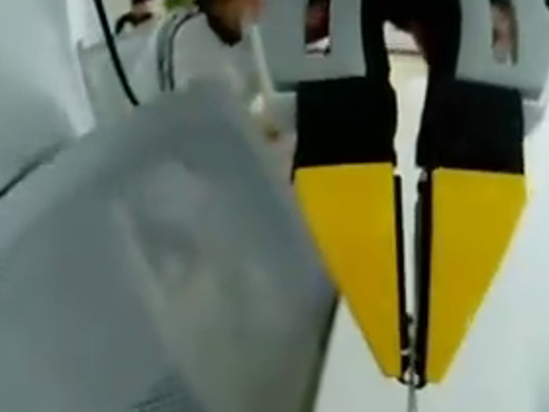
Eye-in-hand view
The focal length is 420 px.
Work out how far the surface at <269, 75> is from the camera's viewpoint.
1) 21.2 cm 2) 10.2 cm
2)
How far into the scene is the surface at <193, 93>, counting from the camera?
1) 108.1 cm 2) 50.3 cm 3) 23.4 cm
3)
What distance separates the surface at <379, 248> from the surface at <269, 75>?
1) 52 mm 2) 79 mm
1)
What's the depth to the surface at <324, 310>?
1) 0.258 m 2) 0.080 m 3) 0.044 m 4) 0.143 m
1)
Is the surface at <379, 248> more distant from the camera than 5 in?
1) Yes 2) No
2)
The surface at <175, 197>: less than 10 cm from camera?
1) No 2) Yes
1)
